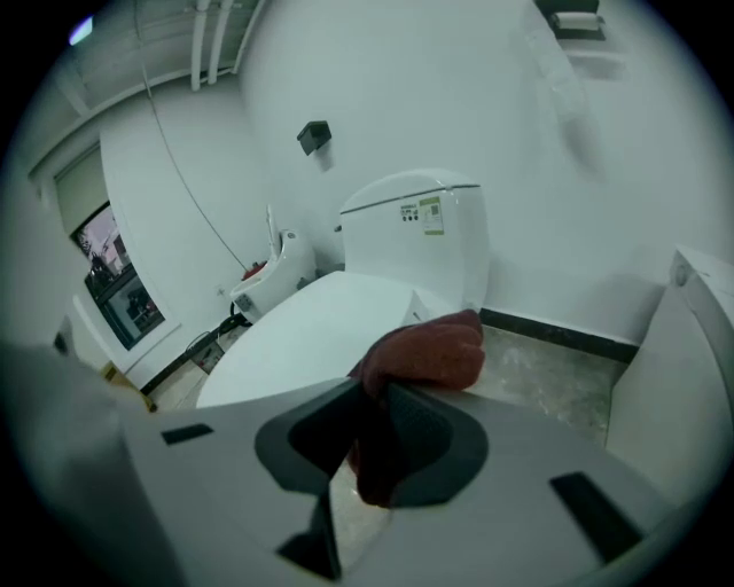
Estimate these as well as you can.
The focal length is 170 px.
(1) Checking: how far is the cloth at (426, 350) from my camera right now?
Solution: 0.098 meters from the camera.
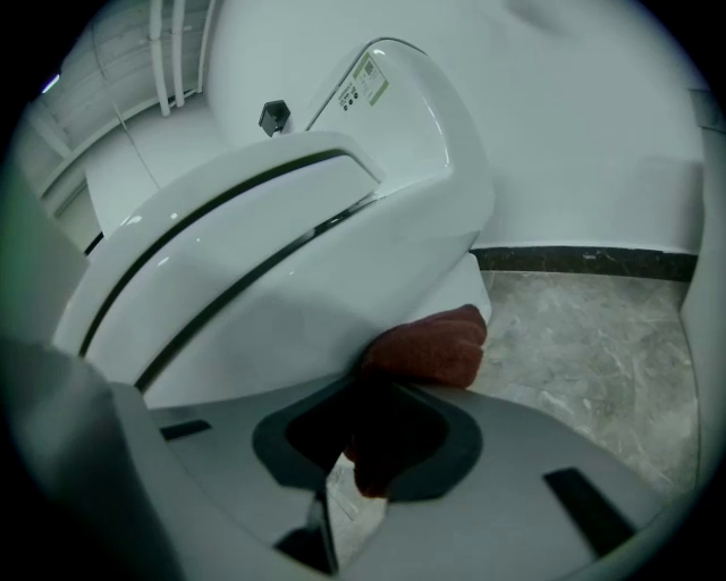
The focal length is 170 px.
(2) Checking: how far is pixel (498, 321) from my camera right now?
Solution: 0.403 meters from the camera.
